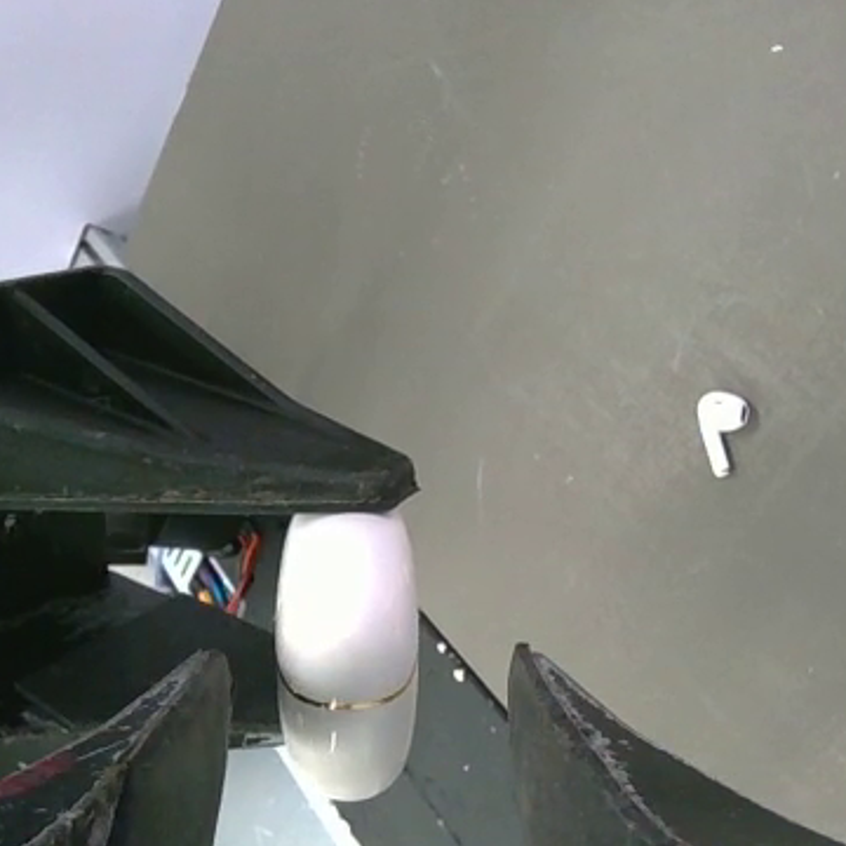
Question: Along the gripper's pointing direction, would the white earbud at [724, 412] lie beyond a 14 centimetres advance? Write 1 for yes and 0 for no.
Answer: 1

Question: So is the white earbud at [724, 412] left of the fingers, or right of them?
Answer: right

